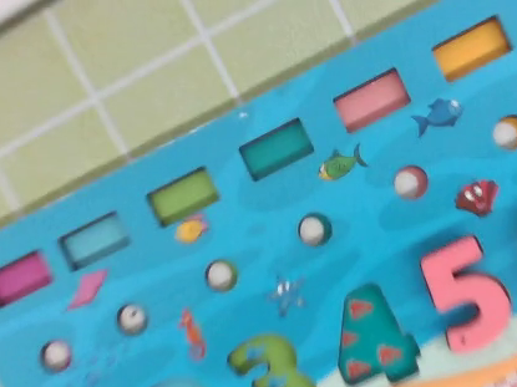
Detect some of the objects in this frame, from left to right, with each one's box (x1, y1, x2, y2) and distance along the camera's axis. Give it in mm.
- pink block: [334, 68, 411, 132]; 275 mm
- pink number five: [421, 236, 512, 352]; 264 mm

